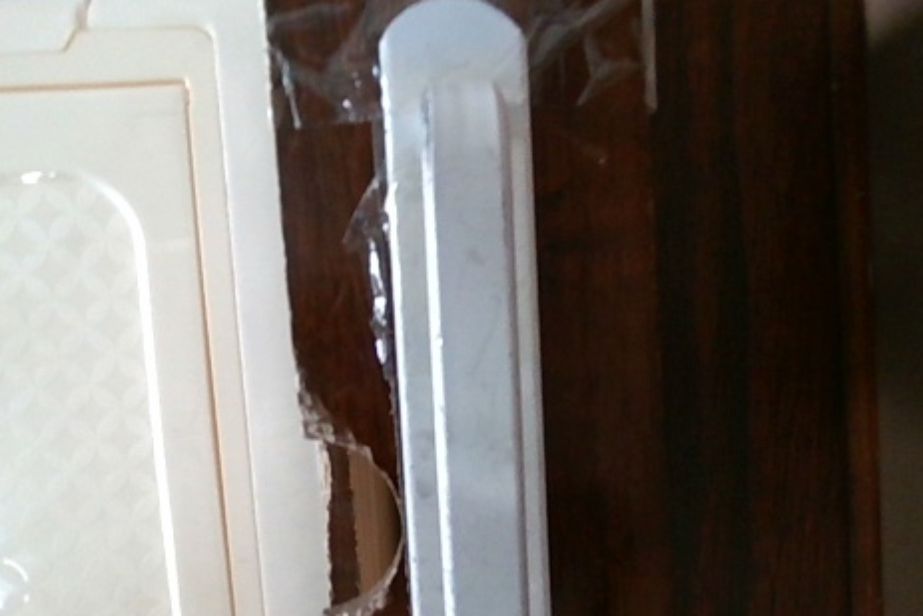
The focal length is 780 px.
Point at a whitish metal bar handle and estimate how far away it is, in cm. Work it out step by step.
Position in the image: (451, 52)
Opposite edges: (401, 430), (540, 423)
Size in pixels = sqrt((540 - 401)^2 + (430 - 423)^2) = 139 px
True size: about 2.6 cm
Depth = focal length * true size / size in pixels = 780 * 2.6 / 139 = 14.6 cm
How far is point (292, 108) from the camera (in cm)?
15.8
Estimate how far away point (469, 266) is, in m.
0.132
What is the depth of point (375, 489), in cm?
17.1
